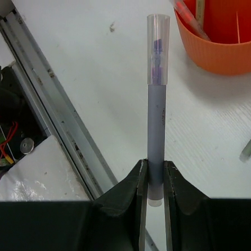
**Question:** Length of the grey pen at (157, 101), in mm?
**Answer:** about 117 mm

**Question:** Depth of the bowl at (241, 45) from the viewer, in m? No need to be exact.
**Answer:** about 0.24 m

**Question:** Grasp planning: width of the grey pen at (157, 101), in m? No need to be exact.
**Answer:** about 0.01 m

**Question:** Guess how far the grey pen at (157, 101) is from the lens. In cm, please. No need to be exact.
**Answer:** about 13 cm

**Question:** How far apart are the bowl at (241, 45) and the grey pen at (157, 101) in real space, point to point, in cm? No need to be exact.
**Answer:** about 16 cm

